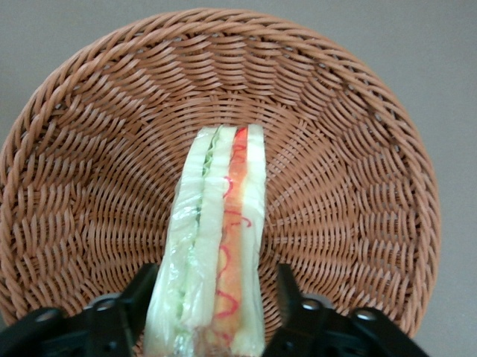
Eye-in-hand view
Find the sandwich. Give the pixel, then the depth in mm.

(223, 222), 146 millimeters

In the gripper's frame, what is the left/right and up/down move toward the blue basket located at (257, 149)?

not visible

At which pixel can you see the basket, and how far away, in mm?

(89, 149), 212 millimeters

